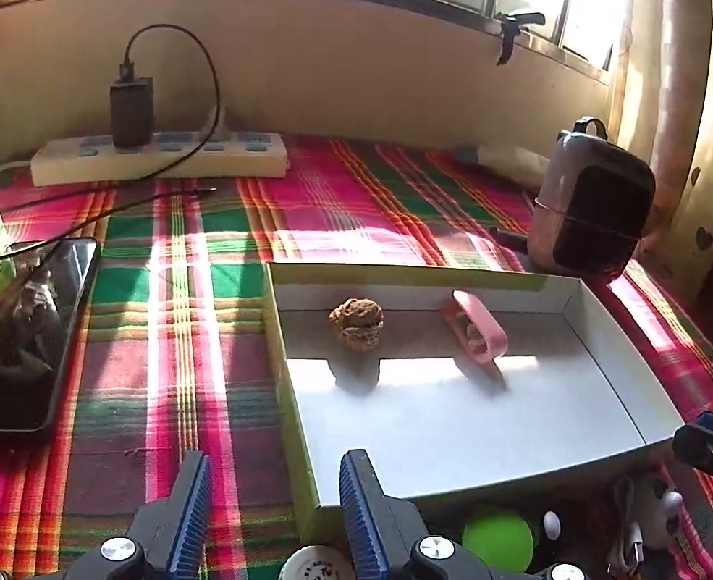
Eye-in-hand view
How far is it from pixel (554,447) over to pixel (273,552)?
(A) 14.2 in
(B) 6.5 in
B

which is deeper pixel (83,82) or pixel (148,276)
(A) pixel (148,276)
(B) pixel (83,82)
B

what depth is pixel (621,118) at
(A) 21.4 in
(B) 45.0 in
A

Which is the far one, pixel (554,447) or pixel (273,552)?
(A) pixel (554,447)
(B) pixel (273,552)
A

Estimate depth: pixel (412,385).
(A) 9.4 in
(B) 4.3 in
A

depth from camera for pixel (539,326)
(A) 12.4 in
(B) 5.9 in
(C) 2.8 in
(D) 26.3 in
A

